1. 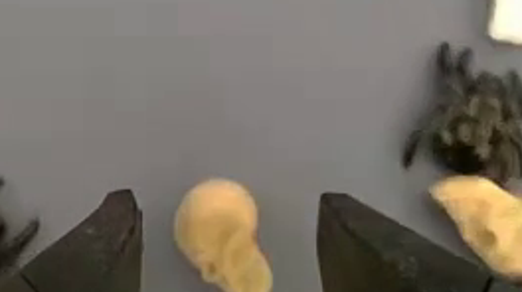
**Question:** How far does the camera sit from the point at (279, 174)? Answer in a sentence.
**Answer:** Its depth is about 0.131 metres.

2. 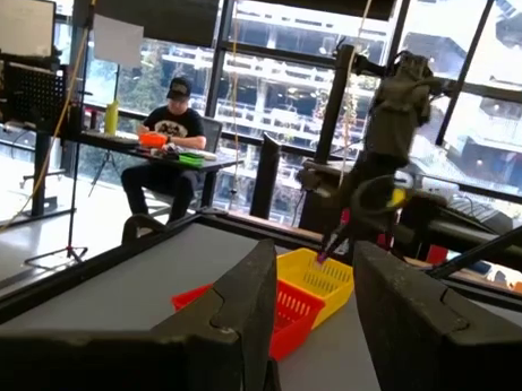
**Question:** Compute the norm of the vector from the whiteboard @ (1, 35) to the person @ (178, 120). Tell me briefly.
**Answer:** About 1.389 metres, straight-line.

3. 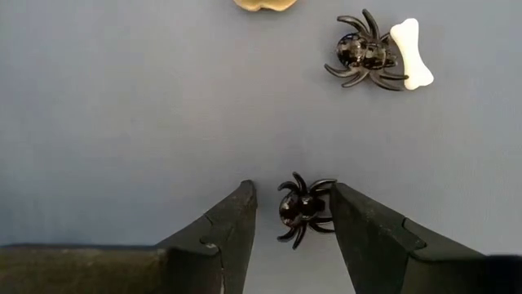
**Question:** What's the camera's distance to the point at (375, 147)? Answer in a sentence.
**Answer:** I'd say 0.104 metres.

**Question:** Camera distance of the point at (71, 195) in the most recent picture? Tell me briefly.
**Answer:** About 0.112 metres.

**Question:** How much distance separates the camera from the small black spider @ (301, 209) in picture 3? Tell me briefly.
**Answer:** Estimated at 0.106 metres.

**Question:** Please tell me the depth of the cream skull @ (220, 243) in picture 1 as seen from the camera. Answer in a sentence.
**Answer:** The cream skull @ (220, 243) in picture 1 sits about 0.115 metres away.

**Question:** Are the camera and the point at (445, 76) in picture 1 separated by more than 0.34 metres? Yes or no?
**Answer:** no

